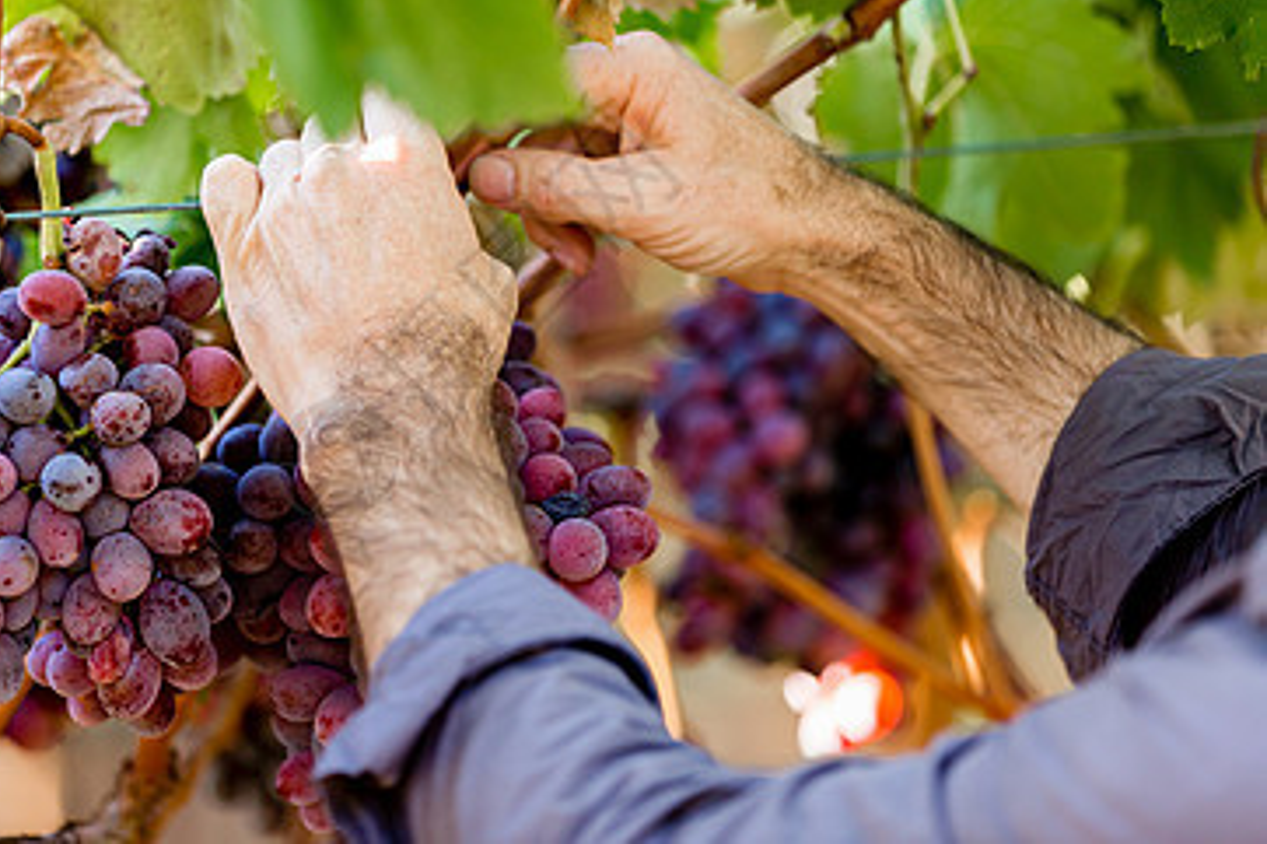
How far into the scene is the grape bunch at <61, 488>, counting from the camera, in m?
0.839 m
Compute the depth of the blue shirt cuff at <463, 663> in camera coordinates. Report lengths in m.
0.756 m
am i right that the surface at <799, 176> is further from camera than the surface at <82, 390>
Yes
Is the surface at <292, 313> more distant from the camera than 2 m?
No
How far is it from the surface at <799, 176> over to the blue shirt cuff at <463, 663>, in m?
0.343 m
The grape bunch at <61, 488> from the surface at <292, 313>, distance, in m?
0.103 m
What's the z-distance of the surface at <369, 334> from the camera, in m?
0.854 m
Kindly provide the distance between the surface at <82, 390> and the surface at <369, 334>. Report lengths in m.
0.104 m
